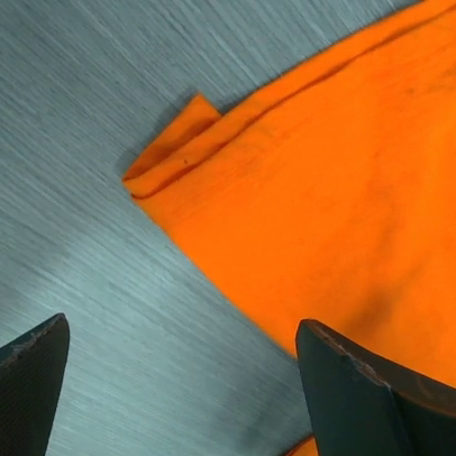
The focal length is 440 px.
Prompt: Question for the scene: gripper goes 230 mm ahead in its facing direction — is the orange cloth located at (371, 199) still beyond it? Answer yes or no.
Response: no

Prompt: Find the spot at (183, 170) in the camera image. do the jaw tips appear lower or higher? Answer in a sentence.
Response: In the camera image, the jaw tips appear lower than the spot at (183, 170).

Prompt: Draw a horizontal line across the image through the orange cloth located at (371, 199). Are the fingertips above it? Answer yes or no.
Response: No.

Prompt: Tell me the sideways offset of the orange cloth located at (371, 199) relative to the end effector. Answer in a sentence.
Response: The left/right gap between the gripper fingers and the orange cloth located at (371, 199) measures 11.1 cm to the right.

